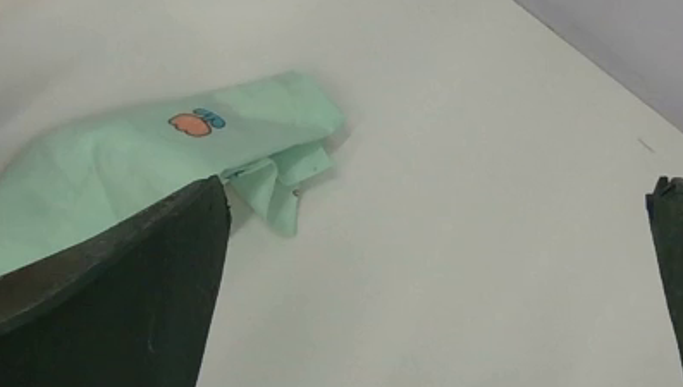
Query: How far is point (210, 2) from me, looking through this camera, in meters? Just the number.
Result: 0.638
Query: What is the distance between point (334, 257) and point (387, 300), measured point to point, in meters? Just the number.
Result: 0.052
Query: Camera-to-point (496, 341) range, in meters? Just the number.
Result: 0.580
Query: For this image, determine the depth of point (573, 67). I need it in meters. Just the number.
Result: 0.708
Query: What's the length of the vector from point (210, 2) to point (114, 208), in meters? Just the number.
Result: 0.206
Query: Say the depth of point (114, 159). I need it in meters. Just the number.
Result: 0.527
